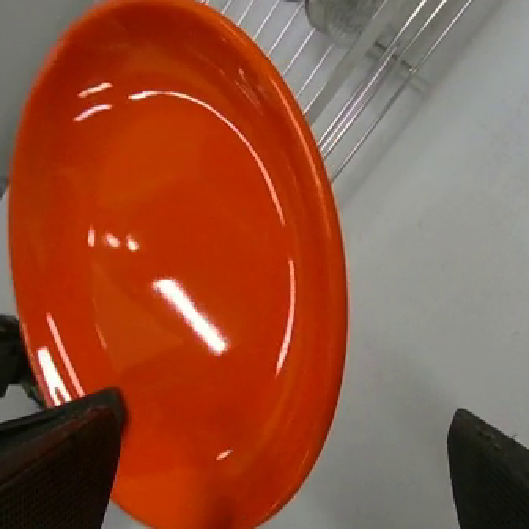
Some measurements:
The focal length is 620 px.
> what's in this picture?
a shiny orange plate tilted up in front of the camera, with a metal wire rack behind it, a plain pale surface and dark gripper fingers at the edges.
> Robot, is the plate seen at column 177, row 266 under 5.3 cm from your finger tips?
no
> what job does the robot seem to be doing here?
handling a dish near a rack
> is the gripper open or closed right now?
it looks open
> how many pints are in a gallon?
8 pints
